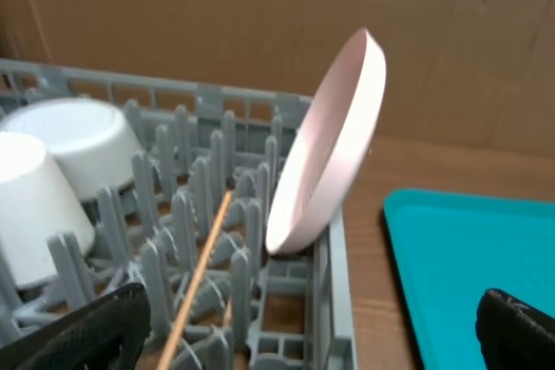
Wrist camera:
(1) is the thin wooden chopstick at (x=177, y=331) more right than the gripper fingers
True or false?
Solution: false
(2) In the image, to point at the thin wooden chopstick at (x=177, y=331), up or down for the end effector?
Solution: down
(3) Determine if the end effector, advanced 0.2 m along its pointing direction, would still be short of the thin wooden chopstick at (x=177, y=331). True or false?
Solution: false
